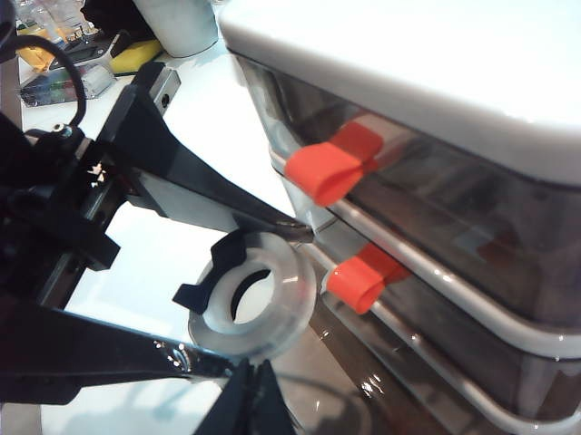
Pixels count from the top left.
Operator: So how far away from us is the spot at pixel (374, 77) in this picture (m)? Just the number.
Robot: 0.083
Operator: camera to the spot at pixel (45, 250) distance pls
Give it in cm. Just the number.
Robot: 15.7
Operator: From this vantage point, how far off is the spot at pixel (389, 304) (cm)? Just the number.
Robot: 15.5
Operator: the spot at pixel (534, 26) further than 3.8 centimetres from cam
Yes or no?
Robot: Yes
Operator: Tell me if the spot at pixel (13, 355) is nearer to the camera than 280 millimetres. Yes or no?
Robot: Yes
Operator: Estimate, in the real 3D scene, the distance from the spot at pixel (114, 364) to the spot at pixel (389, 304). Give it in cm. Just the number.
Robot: 9.6
